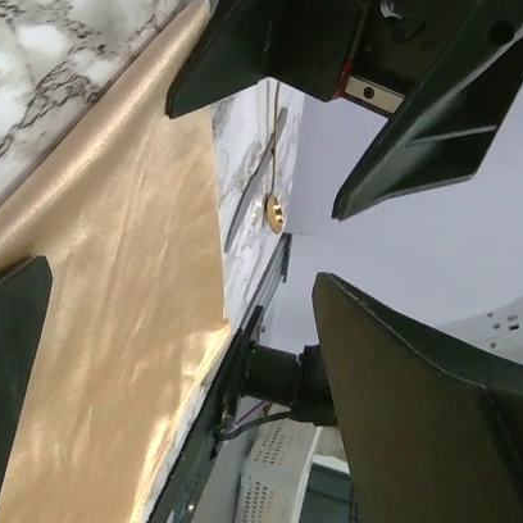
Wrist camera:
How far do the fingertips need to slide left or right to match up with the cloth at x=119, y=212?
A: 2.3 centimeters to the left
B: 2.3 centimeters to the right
A
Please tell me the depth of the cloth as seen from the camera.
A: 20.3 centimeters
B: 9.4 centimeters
A
